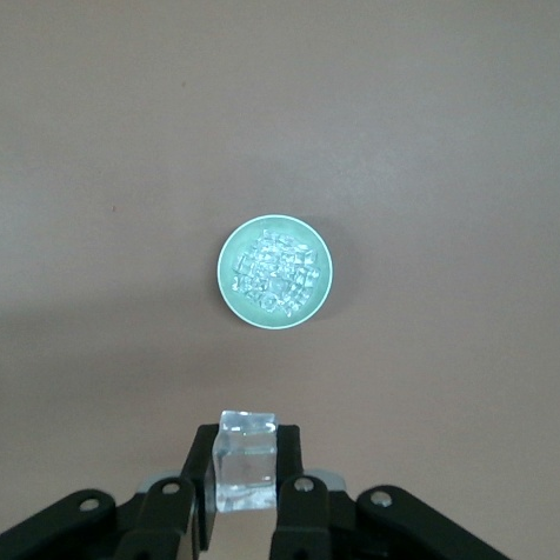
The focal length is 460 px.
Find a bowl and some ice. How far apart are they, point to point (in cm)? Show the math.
Bowl: at (247, 234), depth: about 54.8 cm
Ice: at (245, 447), depth: about 13.7 cm
Offset across the image: about 11.2 cm
Depth offset = 54.8 - 13.7 = 41.1 cm
Total distance = sqrt(offset across the image^2 + depth offset^2) = sqrt(11.2^2 + 41.1^2) = 42.6 cm
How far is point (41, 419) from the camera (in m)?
0.609
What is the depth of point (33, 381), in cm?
60.2
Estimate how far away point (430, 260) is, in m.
0.583
